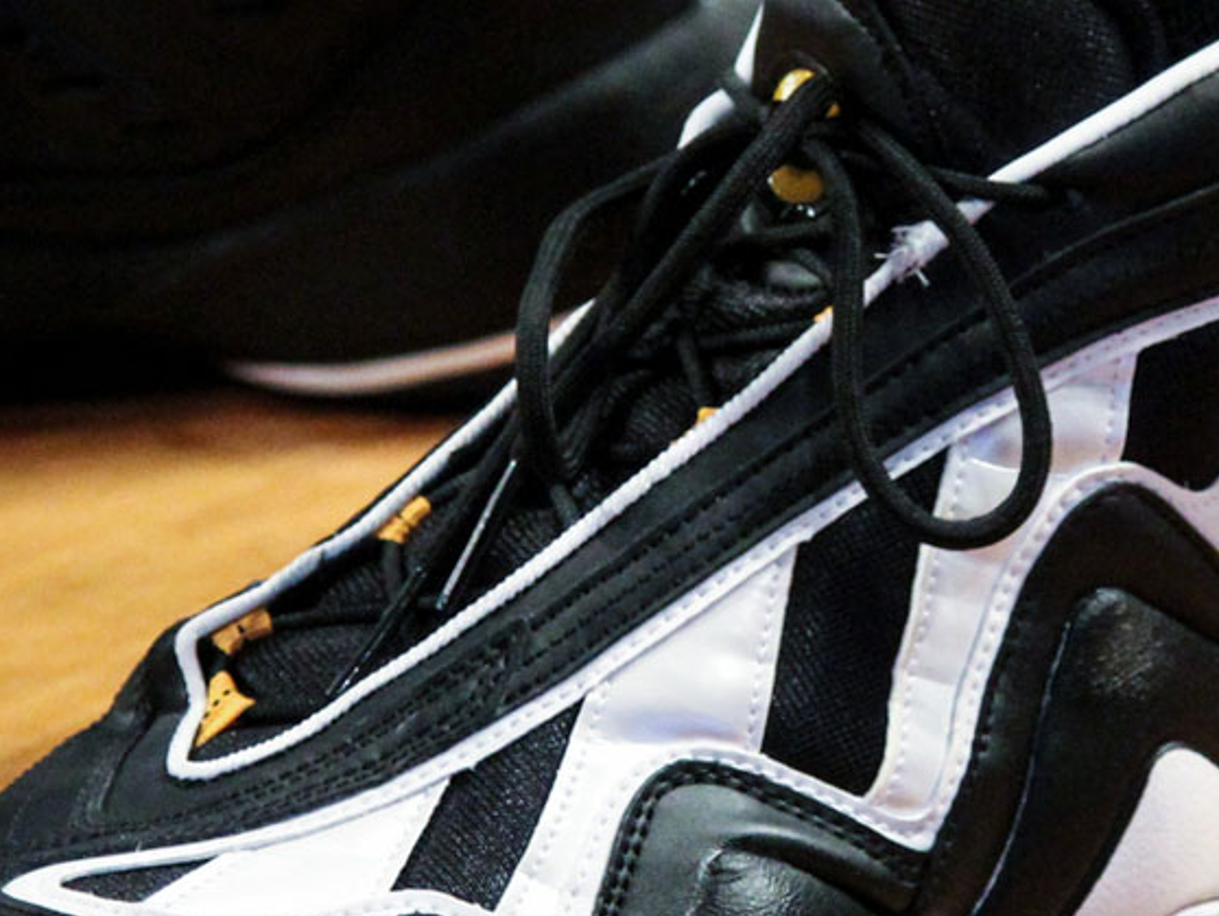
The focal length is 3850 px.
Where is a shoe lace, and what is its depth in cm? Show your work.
Pixel: (695, 337)
Endpoints: (230, 652), (1043, 186)
Size in pixels = sqrt((1043 - 230)^2 + (652 - 186)^2) = 937 px
Actual size: about 15.0 cm
Depth = focal length * actual size / size in pixels = 3850 * 15.0 / 937 = 61.6 cm
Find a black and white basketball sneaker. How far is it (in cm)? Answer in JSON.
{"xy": [789, 639], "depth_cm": 60.9}
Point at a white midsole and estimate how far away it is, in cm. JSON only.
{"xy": [1119, 908], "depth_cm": 63.5}
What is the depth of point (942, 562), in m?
0.610
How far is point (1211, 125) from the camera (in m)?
0.601
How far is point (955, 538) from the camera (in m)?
0.597
